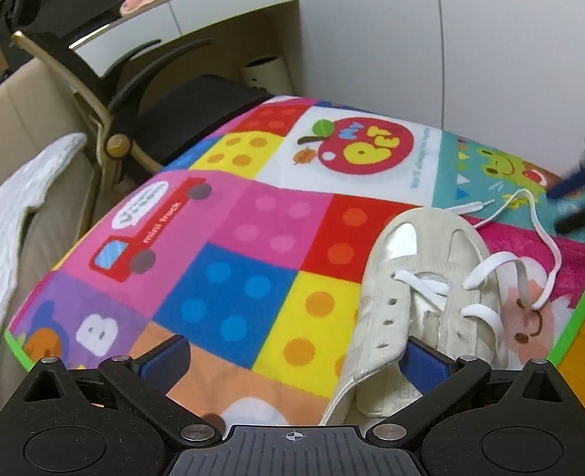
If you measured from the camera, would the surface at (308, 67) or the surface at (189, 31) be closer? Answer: the surface at (189, 31)
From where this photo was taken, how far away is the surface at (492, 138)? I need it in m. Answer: 0.548 meters
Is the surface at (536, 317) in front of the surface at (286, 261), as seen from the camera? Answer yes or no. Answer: yes
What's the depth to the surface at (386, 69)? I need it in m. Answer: 0.785 meters
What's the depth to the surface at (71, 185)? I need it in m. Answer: 0.772 meters
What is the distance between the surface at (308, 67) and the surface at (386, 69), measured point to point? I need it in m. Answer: 0.599 meters
